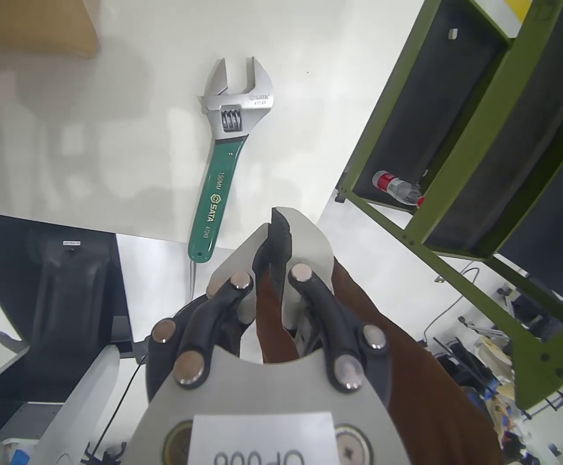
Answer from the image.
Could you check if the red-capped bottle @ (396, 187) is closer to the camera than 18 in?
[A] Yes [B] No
[B]
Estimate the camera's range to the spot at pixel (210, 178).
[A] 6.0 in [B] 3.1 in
[A]
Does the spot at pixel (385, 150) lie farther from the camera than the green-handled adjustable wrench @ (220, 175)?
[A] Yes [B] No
[A]
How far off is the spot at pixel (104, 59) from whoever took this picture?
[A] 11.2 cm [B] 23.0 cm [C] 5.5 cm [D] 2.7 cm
[A]
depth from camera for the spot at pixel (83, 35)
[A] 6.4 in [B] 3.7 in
[B]
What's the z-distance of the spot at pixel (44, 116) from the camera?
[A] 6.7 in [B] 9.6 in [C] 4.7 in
[C]
